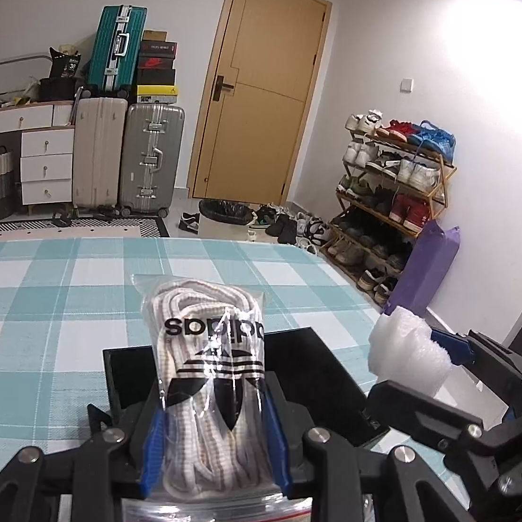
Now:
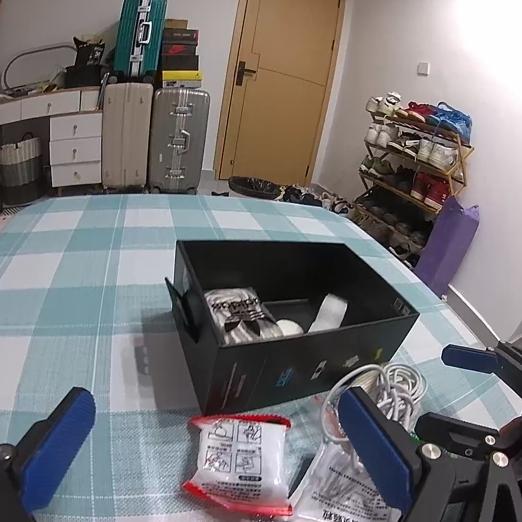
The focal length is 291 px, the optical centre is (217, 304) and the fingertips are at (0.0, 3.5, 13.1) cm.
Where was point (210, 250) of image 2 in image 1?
[140, 363]
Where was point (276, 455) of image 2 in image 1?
out of view
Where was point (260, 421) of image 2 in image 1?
out of view
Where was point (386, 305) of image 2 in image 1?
[352, 409]
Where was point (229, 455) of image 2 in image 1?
out of view
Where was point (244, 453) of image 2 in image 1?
out of view
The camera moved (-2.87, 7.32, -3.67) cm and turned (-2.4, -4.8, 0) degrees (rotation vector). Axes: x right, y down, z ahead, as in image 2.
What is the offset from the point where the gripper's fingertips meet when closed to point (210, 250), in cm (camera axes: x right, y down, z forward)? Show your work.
In image 1: (140, 363)
Lens distortion: small
Corrected for the turn = (140, 363) rotated by (2.4, 4.8, 0) degrees = (166, 349)
Shift in y = 349 - 250 = 99 px
Pixels from centre = 349 - 304 = 45 px
Depth = (focal length * move down - pixels from centre * move ahead) / shift = (291 * 7.32 - 45 * (-3.67)) / 99 = (2130.12 - (-165.15)) / 99 = 2295.27 / 99 = 23.2 cm
Right of the camera = (x - centre x) * depth / focal length = (210 - 217) * 23.2 / 291 = -0.6 cm
Down from the camera = (y - centre y) * depth / focal length = (250 - 304) * 23.2 / 291 = -4.3 cm
Offset = (right, down, depth) - fingertips = (-0.6, -4.3, 23.2) - (0.0, 3.5, 13.1) = (-0.6, -7.8, 10.1) cm
Between the fingers? no
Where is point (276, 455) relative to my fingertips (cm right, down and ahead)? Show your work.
In image 1: out of view, so can't triangulate
Depth by eye ≈ 14.6 cm
Right of the camera ≈ 3.3 cm
Down from the camera ≈ 8.5 cm
Offset = (right, down, depth) - fingertips = (3.3, 8.5, 14.6) - (0.0, 3.5, 13.1) = (3.3, 5.0, 1.5) cm
Between the fingers? no
